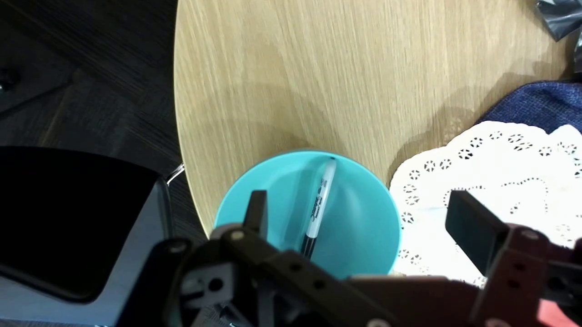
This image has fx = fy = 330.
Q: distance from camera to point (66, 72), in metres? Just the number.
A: 1.02
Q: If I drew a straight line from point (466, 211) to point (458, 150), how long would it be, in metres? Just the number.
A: 0.22
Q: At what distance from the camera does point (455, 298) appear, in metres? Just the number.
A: 0.09
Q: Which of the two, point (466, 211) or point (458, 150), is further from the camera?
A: point (458, 150)
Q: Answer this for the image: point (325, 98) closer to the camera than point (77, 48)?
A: yes
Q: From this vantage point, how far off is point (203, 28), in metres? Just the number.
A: 0.30
